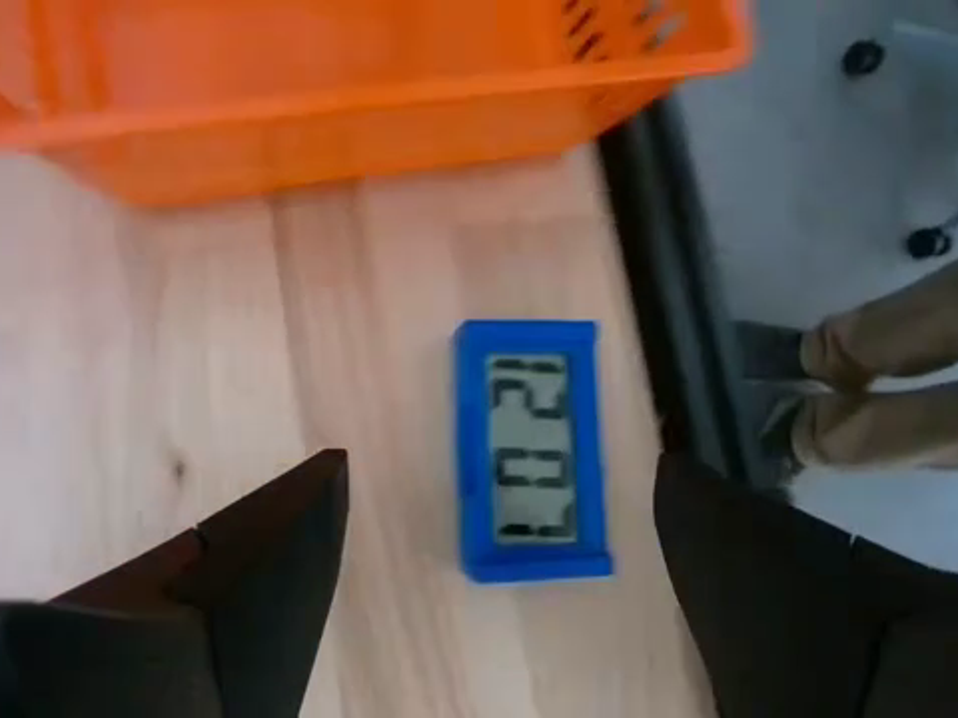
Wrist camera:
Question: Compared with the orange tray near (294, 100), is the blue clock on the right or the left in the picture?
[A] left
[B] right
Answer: B

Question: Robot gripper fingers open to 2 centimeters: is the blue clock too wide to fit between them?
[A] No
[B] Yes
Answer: B

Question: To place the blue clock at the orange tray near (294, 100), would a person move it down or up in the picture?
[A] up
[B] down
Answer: A

